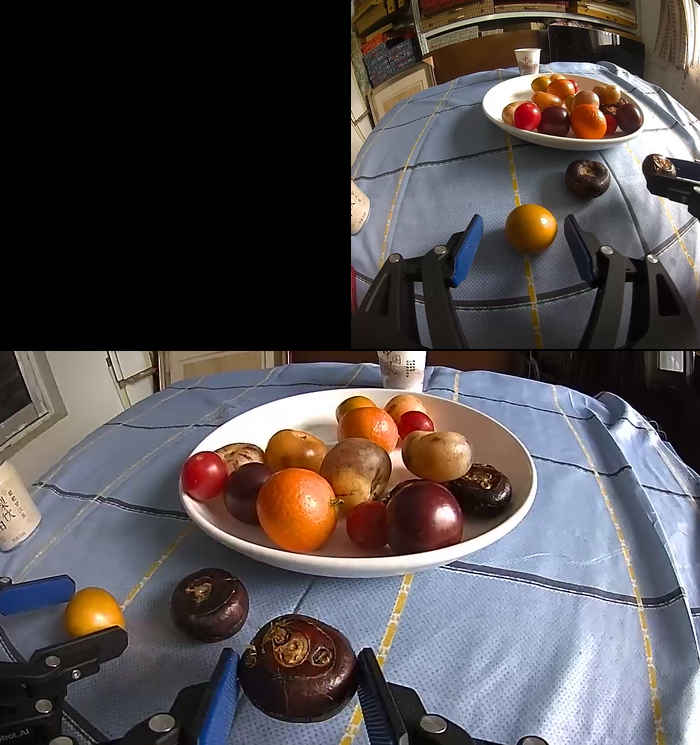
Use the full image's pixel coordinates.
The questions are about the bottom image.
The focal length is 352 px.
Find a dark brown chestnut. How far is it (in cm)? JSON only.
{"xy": [297, 668], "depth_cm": 10.7}
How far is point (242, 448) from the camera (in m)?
0.24
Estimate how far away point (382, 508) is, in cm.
18.0
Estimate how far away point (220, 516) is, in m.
0.22
